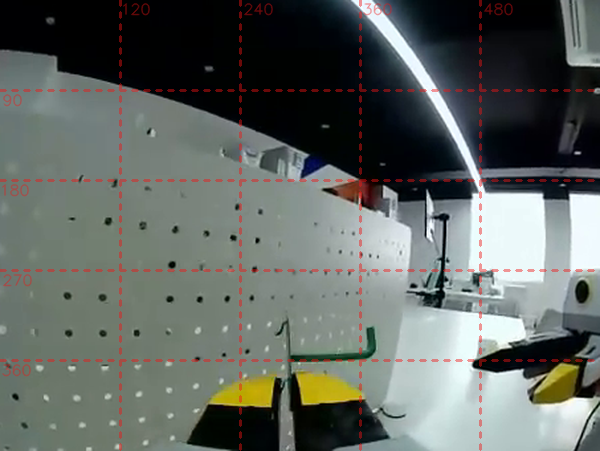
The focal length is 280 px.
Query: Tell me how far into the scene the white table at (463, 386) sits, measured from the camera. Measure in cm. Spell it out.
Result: fifty-four centimetres
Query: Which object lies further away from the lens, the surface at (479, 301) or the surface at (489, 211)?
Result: the surface at (489, 211)
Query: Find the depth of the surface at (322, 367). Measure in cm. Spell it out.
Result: thirty-two centimetres
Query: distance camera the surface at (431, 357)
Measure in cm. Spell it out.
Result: seventy-eight centimetres
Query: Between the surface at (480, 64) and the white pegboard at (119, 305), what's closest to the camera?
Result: the white pegboard at (119, 305)
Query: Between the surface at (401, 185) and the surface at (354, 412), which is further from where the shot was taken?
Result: the surface at (401, 185)
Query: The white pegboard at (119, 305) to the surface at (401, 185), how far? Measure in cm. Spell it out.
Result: five hundred fifty centimetres
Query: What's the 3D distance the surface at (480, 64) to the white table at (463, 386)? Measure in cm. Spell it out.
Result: two hundred eighty-two centimetres
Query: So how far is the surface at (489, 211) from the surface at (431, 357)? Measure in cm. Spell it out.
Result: five hundred twenty-three centimetres
